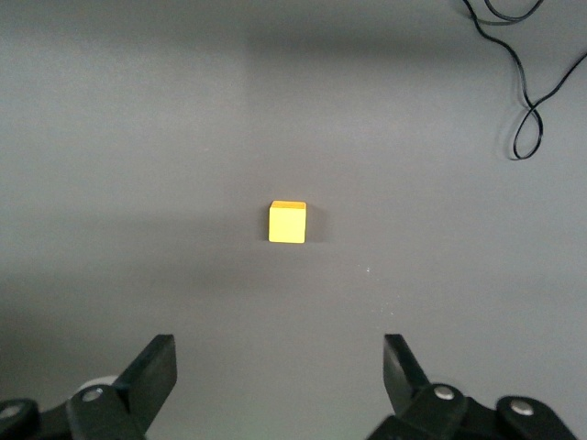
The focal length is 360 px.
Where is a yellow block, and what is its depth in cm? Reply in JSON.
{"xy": [286, 214], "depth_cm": 49.4}
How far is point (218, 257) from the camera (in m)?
0.57
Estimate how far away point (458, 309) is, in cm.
58.4
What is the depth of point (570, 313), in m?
0.58
